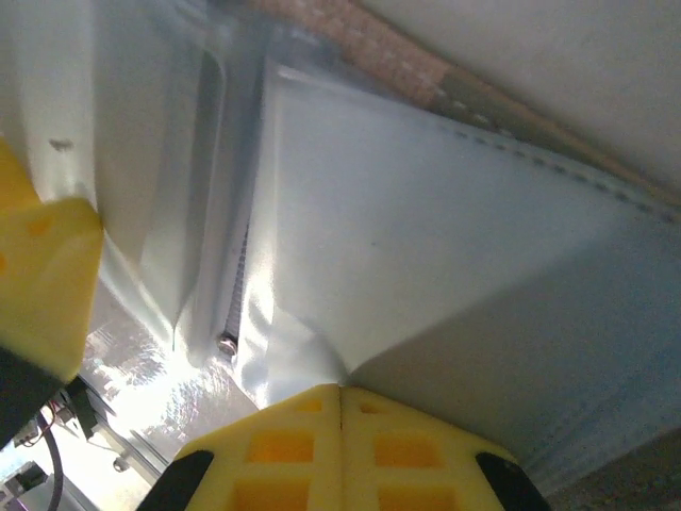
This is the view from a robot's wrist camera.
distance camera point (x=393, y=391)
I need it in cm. Roughly 8.3cm
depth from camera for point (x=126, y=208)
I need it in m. Roughly 0.106m
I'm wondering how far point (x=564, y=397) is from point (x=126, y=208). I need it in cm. Roughly 10.4cm
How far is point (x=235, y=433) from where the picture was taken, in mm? Roughly 68mm
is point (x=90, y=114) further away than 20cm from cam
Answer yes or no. No
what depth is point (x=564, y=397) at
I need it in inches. Roughly 2.5in
